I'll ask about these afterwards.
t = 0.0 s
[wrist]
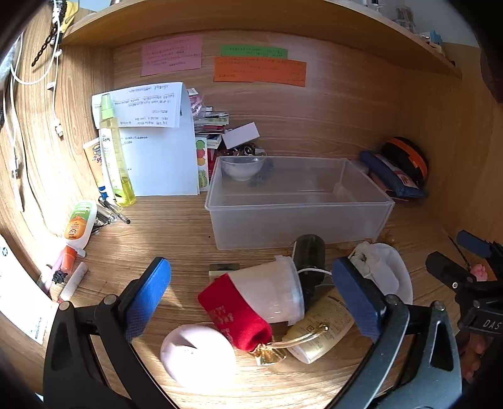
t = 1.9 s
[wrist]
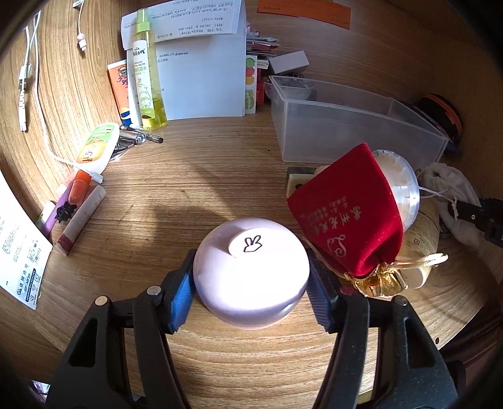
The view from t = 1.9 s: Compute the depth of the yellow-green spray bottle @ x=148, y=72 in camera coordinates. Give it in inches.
about 8.1 inches
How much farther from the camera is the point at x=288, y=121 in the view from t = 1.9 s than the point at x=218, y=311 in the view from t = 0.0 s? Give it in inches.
1.5 inches
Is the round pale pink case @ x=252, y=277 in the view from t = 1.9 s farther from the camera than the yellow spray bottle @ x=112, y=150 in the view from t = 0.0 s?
nope
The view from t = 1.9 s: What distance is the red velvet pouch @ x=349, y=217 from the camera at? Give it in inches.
about 3.6 inches
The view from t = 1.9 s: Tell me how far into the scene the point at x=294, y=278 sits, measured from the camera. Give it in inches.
about 3.2 inches
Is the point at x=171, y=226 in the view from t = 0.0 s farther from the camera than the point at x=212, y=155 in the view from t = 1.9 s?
yep
